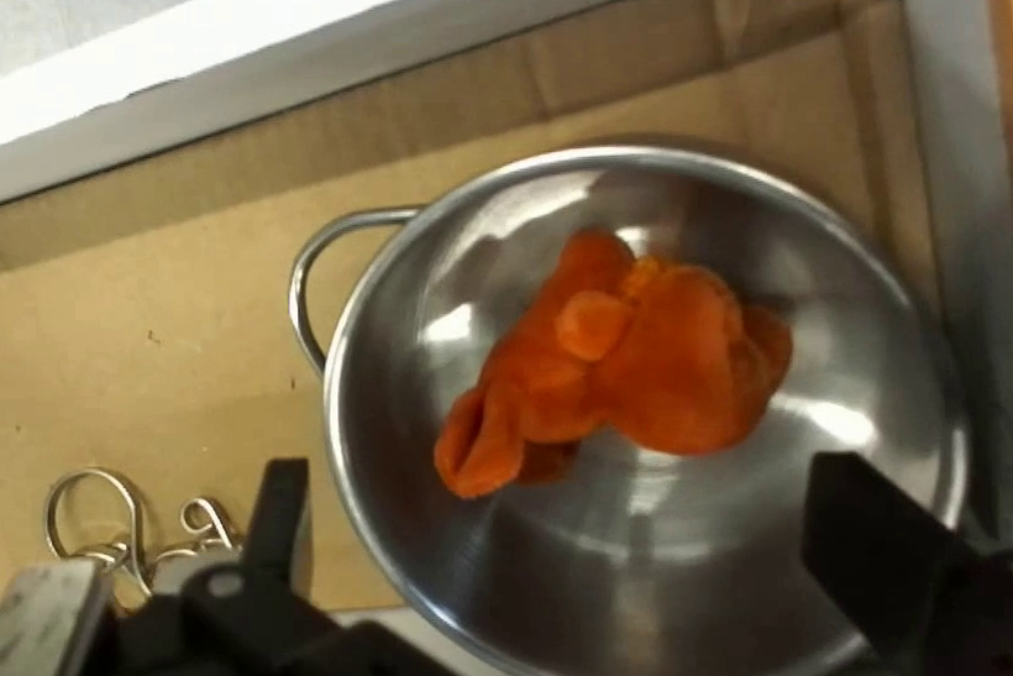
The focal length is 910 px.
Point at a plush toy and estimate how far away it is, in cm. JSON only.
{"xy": [639, 354], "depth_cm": 17.7}
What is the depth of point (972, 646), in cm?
9.8
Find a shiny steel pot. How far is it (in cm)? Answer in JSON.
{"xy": [617, 576], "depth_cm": 21.0}
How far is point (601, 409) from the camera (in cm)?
18.3
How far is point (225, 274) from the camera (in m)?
0.259
